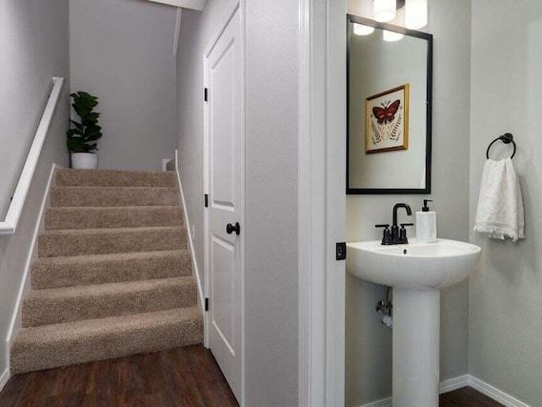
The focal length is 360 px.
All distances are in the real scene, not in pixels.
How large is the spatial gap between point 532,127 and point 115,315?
278cm

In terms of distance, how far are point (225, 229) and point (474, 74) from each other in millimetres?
1609

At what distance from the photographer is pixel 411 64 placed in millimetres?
1819

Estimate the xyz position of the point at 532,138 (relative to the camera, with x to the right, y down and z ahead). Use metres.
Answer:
(1.22, -0.30, 1.64)

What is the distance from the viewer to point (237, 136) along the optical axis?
5.94ft

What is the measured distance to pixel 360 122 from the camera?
68.2 inches

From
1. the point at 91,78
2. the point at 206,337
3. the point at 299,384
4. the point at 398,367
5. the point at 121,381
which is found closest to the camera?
the point at 299,384

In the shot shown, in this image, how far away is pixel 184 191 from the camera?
356 cm

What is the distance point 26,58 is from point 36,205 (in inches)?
42.3

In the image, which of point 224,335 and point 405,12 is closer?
point 405,12

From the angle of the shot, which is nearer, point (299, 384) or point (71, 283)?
point (299, 384)

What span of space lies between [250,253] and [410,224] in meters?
0.82

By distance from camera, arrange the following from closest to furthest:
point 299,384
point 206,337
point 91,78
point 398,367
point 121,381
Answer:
1. point 299,384
2. point 398,367
3. point 121,381
4. point 206,337
5. point 91,78

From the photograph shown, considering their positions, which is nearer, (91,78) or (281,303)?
(281,303)

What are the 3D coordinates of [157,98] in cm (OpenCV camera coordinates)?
(-149, -138, 481)

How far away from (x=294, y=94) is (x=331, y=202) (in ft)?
1.30

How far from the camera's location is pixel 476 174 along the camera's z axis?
193 cm

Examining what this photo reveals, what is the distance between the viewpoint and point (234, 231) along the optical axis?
1804 mm

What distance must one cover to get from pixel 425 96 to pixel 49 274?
9.00 feet

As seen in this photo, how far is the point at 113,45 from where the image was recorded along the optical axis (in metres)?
4.57

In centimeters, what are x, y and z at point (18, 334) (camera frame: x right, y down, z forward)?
(-156, 81, 229)

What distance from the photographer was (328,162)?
3.76 feet

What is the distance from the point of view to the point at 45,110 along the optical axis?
2.99 metres
